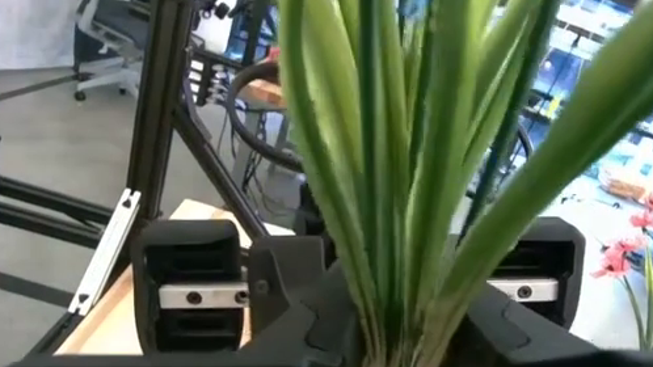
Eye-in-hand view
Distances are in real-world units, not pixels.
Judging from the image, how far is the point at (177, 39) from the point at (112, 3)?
Roughly 289.1cm in a straight line.
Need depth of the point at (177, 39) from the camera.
The camera is 47.7cm from the point at (177, 39).
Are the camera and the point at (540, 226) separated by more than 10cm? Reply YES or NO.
YES
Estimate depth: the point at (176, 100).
Roughly 50.5cm from the viewpoint.
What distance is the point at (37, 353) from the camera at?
Estimated at 43.9cm.
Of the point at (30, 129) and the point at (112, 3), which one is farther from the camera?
Farther: the point at (112, 3)
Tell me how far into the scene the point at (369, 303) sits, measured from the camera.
Approximately 8.1cm.
